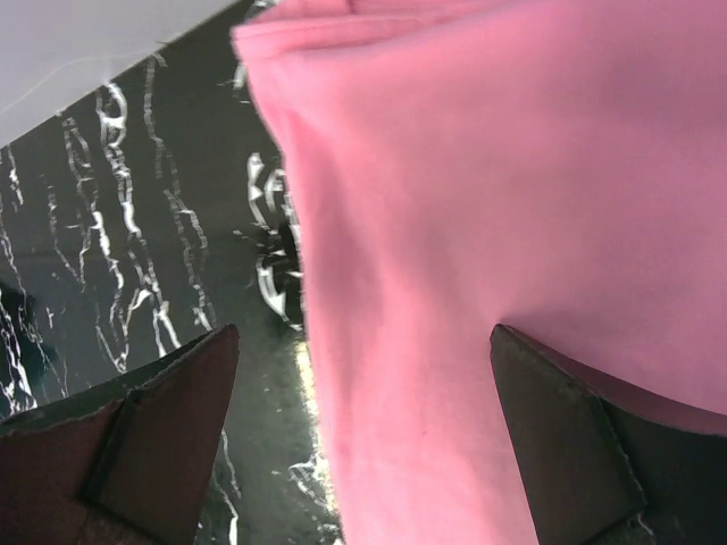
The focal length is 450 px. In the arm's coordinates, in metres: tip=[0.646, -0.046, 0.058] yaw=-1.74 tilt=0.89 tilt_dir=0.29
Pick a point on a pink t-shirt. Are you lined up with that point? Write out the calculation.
Pink t-shirt: pixel (511, 164)
Going straight down, the gripper lands at: (394, 321)
Offset right in the image: about 0.042 m
Offset up in the image: about 0.056 m
Image right, in the arm's axes = (cos(yaw), sin(yaw)) = (cos(-1.74), sin(-1.74)) = (-0.168, -0.986)
Image up, in the arm's axes = (-sin(yaw), cos(yaw)) = (0.986, -0.168)
Move = offset right * image right + offset up * image up = 0.042 * (-0.168, -0.986) + 0.056 * (0.986, -0.168) = (0.048, -0.051) m
Target = tip + move = (0.646, -0.046) + (0.048, -0.051) = (0.694, -0.097) m
Distance to move = sqrt(0.048^2 + (-0.051)^2) = 0.070 m
Lined up (within 0.02 m)? 0.070 >= 0.02, so no
